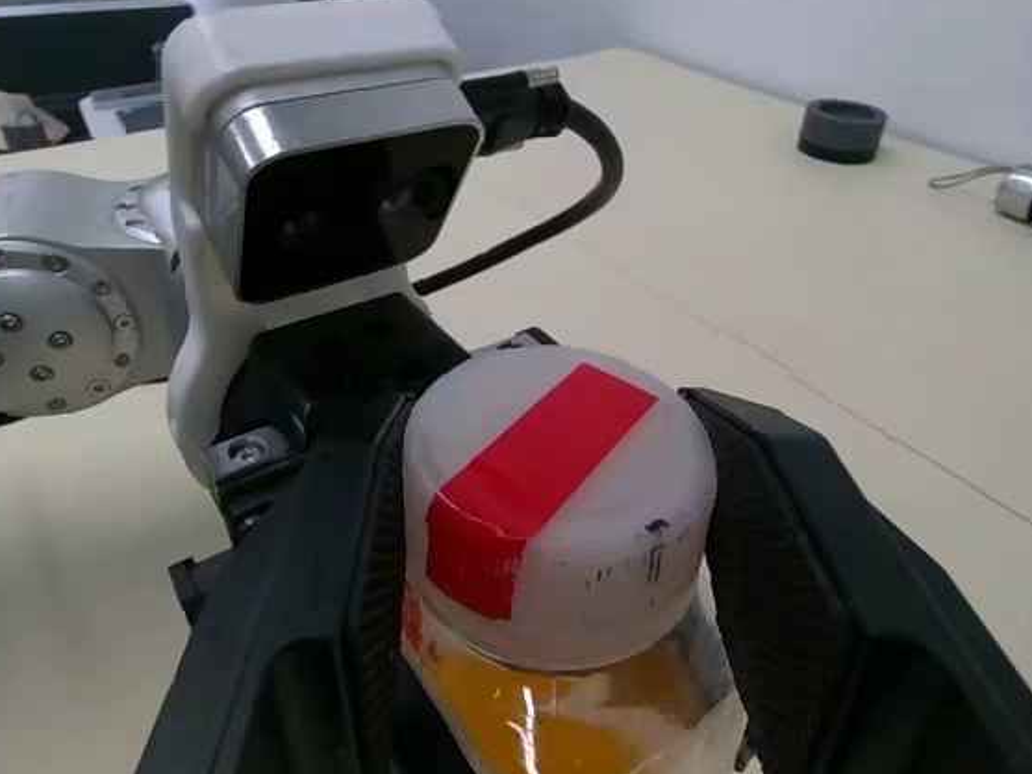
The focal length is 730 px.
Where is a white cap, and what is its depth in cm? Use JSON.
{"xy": [562, 469], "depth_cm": 8.4}
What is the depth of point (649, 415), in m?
0.090
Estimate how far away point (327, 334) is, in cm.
15.8
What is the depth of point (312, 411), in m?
0.137
